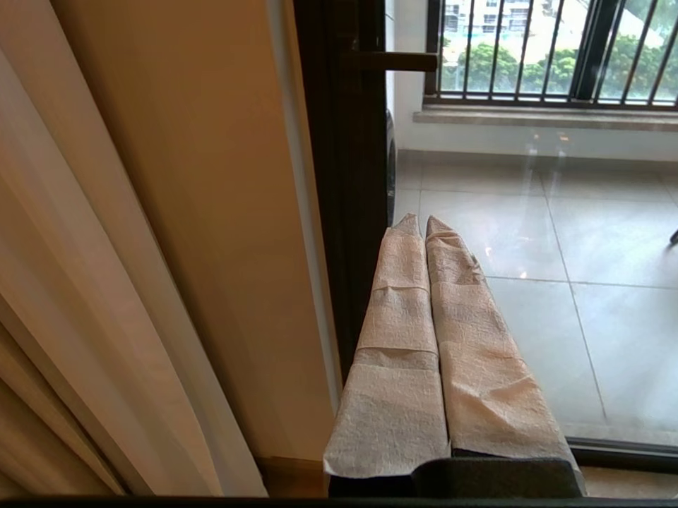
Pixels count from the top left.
Pixel x=90, y=379 is at a depth of sixty-three centimetres.
In the depth comparison of pixel x=145, y=445 and pixel x=628, y=340, the closer one is pixel x=145, y=445.
Comparing how far pixel x=246, y=384 and pixel x=58, y=30 are from the camera, the nearer is pixel x=58, y=30.
From the lens, pixel x=346, y=55 is about fifty-one centimetres away.
Relative to the camera, pixel x=31, y=159 sits at a depth of forty-seven centimetres.
